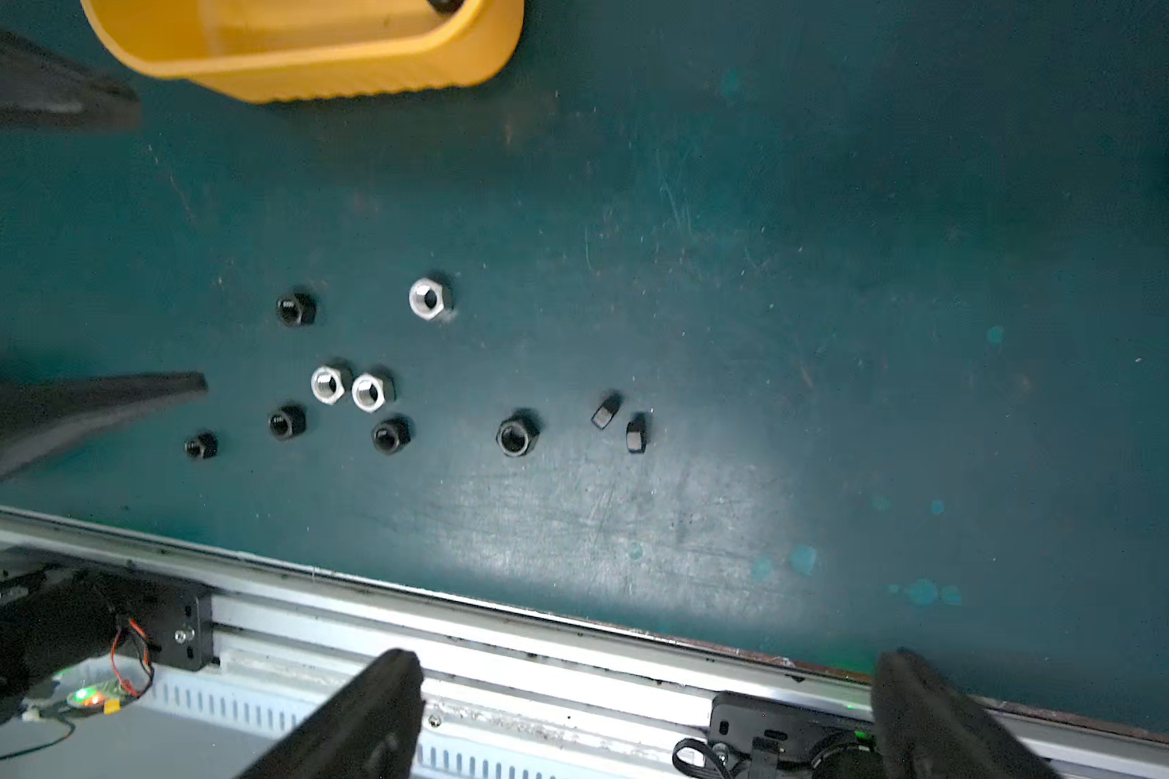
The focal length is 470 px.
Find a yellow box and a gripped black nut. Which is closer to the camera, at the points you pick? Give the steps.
Yellow box: pixel (434, 50), depth ≈ 24.7 cm
Gripped black nut: pixel (200, 445), depth ≈ 35.5 cm
Comparison: 24.7 < 35.5
Answer: yellow box
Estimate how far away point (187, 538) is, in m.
0.379
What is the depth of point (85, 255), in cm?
36.0
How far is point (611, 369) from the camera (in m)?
0.311
